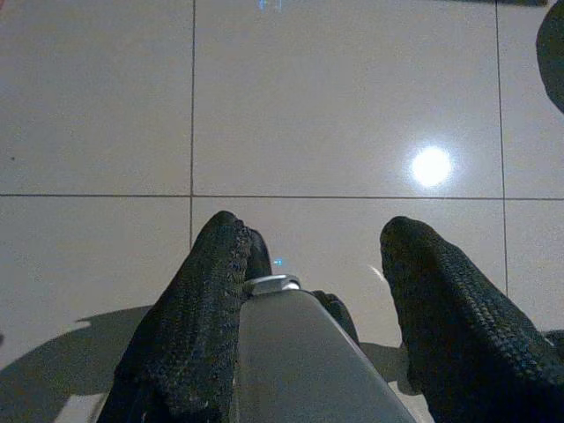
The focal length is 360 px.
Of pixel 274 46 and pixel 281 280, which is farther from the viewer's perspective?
pixel 274 46

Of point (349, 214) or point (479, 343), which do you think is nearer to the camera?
point (479, 343)

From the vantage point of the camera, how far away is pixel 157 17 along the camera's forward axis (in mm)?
609

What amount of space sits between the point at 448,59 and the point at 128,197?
63.4 centimetres

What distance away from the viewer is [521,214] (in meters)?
0.68

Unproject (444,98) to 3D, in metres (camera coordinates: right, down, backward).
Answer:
(0.300, -0.212, -0.674)

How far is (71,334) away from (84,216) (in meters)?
0.19

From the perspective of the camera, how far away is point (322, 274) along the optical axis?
2.053 feet

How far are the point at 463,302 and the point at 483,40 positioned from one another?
0.79m

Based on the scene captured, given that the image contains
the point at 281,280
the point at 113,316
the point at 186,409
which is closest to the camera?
the point at 186,409

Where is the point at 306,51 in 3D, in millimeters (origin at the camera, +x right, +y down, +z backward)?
(38, -284, -639)

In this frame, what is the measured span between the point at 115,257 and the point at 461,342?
0.60 meters

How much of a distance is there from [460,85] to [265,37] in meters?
0.38

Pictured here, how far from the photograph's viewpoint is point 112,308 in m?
0.58

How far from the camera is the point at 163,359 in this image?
0.06 metres

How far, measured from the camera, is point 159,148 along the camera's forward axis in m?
0.60

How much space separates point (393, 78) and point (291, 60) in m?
0.19

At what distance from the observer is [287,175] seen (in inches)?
24.66

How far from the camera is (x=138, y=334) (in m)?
0.06

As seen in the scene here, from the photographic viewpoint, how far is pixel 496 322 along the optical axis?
0.06 meters

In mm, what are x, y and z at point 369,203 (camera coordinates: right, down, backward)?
(151, -14, -643)

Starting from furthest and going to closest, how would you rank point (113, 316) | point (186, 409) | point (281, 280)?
point (113, 316) > point (281, 280) > point (186, 409)

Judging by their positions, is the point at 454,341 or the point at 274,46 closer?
the point at 454,341
